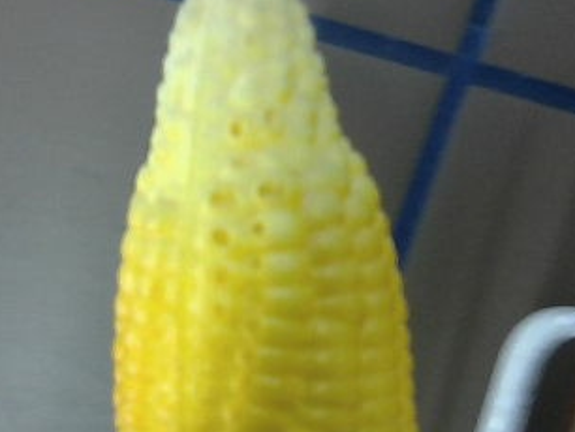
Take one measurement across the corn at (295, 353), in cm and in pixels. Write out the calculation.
Actual size ≈ 4.0 cm
Endpoints: (114, 363), (407, 347)
Apparent size = √((407 − 114)² + (363 − 347)²) = 293 px
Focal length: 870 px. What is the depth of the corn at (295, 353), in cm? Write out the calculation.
Distance = focal length × actual size ÷ apparent size = 870 × 4.0 ÷ 293 = 11.9 cm
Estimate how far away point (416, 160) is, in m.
0.376
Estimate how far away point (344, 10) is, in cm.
36.8
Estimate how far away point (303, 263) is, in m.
0.108
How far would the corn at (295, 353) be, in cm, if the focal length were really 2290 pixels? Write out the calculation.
Distance = focal length × actual size ÷ apparent size = 2290 × 4.0 ÷ 293 = 31.3 cm
